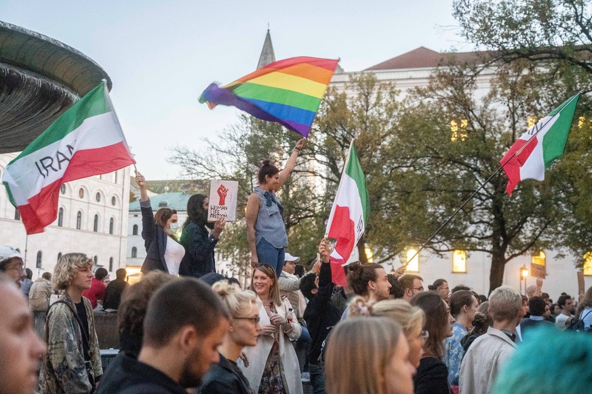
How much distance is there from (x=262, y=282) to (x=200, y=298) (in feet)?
11.8

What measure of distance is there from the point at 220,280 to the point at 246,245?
3003 centimetres

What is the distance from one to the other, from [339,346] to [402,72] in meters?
64.3

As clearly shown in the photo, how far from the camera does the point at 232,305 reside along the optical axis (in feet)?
14.8

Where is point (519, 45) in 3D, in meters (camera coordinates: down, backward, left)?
(-4.72, -22.39, -6.94)

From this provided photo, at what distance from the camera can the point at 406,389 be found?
9.95 ft

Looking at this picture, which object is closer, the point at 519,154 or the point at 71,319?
the point at 71,319

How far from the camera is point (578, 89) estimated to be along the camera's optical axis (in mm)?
22453

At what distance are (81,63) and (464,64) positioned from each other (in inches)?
766

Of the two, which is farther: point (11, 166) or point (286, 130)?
point (286, 130)

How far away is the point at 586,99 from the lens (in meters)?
21.3

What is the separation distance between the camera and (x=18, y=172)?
6.46 meters

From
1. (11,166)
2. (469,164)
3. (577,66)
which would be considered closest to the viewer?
(11,166)

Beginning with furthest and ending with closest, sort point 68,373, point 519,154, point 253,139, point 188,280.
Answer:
point 253,139, point 519,154, point 68,373, point 188,280

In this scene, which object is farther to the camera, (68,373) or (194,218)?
(194,218)

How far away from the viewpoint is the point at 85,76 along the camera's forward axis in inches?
328

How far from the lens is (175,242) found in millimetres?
7477

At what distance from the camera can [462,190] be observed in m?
28.5

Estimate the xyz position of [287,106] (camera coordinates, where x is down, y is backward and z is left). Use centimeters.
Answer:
(-115, -912, 11)

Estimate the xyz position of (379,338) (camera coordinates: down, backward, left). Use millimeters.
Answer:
(595, -3012, -349)

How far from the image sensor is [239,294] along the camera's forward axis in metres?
4.59

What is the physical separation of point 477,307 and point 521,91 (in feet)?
75.0

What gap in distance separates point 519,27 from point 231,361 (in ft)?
66.1
